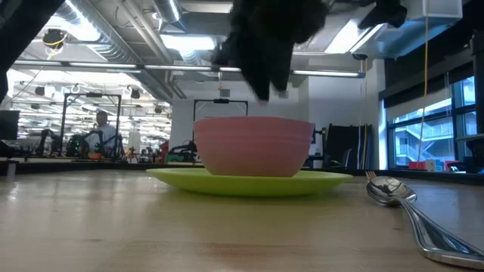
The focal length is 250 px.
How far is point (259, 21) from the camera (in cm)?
22.6
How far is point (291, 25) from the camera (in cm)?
24.1
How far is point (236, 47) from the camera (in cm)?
27.3
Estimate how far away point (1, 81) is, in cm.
38.2
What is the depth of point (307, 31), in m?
0.30
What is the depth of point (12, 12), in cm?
33.7
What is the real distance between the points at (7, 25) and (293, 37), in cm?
39.2
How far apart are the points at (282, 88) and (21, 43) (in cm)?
40.1
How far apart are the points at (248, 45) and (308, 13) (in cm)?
7.4
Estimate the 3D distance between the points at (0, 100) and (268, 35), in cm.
43.9
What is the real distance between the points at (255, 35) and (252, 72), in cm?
4.3
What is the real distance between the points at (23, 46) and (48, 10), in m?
0.07
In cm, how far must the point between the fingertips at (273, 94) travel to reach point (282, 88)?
1.6
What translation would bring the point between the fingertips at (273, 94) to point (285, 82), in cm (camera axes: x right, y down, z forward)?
1.0, -0.9, -1.3
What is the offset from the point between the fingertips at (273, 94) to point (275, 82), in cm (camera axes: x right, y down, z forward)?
0.0, -0.8, -1.7
